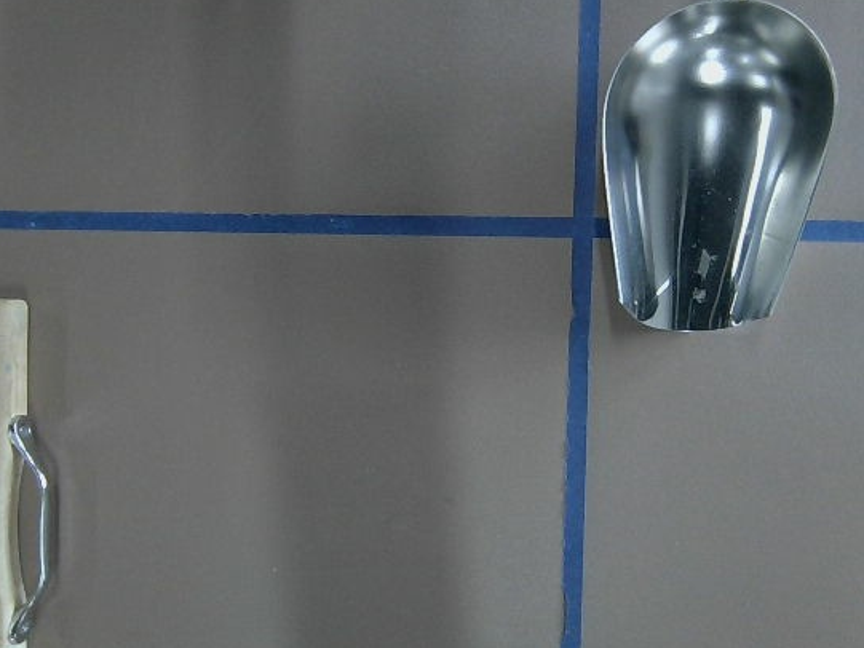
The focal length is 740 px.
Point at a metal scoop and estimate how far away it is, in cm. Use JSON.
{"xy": [717, 112], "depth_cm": 32.4}
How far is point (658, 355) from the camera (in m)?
0.363
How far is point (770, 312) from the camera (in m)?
0.338
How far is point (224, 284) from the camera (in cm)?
38.5
